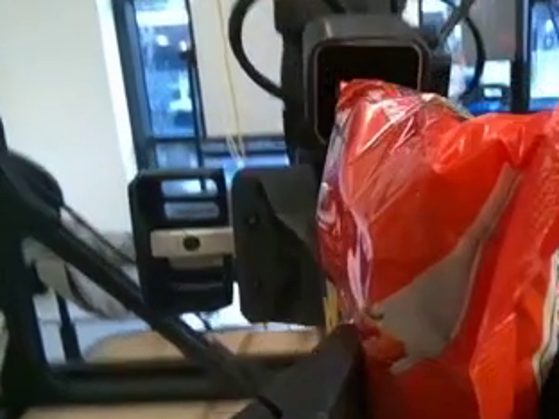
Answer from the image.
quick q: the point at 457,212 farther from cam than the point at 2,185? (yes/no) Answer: no
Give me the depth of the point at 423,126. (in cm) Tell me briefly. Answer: Somewhere near 8.8 cm.
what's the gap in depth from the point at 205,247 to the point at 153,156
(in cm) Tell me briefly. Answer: Around 340.3 cm deeper.
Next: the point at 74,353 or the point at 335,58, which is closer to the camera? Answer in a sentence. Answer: The point at 335,58 is in front.
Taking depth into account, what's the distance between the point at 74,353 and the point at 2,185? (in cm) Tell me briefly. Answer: Roughly 22.1 cm in a straight line.
